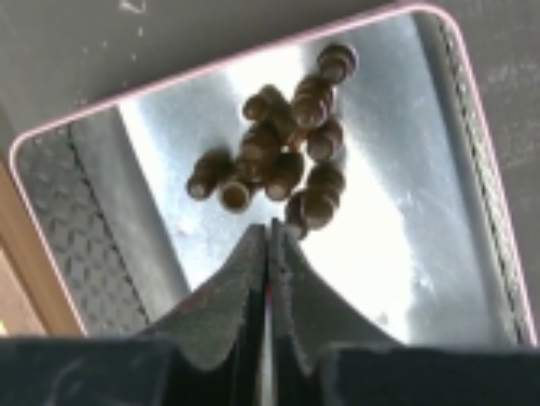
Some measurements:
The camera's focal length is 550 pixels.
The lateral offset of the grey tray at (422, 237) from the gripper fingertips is 2.6 inches right.
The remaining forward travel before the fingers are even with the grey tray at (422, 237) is 1.8 inches.
